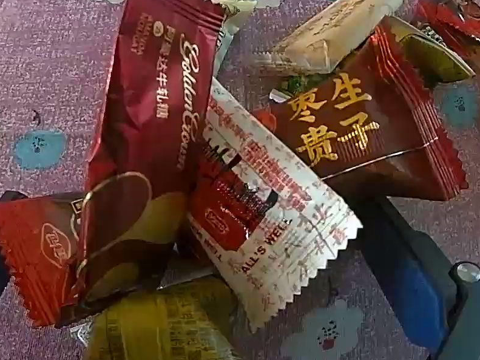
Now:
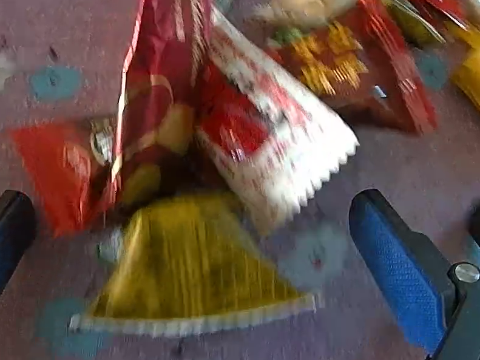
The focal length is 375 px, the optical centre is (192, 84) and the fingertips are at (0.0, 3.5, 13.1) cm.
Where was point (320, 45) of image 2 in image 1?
[320, 101]
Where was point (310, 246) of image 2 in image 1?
[319, 325]
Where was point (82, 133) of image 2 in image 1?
[62, 212]
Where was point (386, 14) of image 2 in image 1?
[401, 51]
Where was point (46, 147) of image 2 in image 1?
[25, 227]
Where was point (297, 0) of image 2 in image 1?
[299, 43]
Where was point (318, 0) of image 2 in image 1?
[322, 42]
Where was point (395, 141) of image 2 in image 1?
[415, 203]
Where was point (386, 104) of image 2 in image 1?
[401, 163]
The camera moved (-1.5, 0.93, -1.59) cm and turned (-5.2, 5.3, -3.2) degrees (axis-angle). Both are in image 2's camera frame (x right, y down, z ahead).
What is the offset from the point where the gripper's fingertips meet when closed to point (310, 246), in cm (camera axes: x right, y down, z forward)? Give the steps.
In image 1: (319, 325)
Lens distortion: too large to triangulate
Depth by eye ≈ 11.7 cm
Right of the camera ≈ 4.1 cm
Down from the camera ≈ 5.6 cm
From the fingertips = (right, down, depth) − fingertips = (4.1, 5.6, 11.7) − (0.0, 3.5, 13.1) = (4.1, 2.1, -1.4) cm
Between the fingers? maybe
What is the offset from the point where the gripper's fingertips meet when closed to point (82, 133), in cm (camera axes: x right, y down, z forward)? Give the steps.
In image 1: (62, 212)
Lens distortion: too large to triangulate
Depth by eye ≈ 11.6 cm
Right of the camera = (x − centre x) × depth ÷ focal length = (82 − 192) × 11.6 ÷ 375 = -3.4 cm
Down from the camera = (y − centre y) × depth ÷ focal length = (133 − 84) × 11.6 ÷ 375 = 1.5 cm
From the fingertips = (right, down, depth) − fingertips = (-3.4, 1.5, 11.6) − (0.0, 3.5, 13.1) = (-3.4, -2.0, -1.5) cm
Between the fingers? no
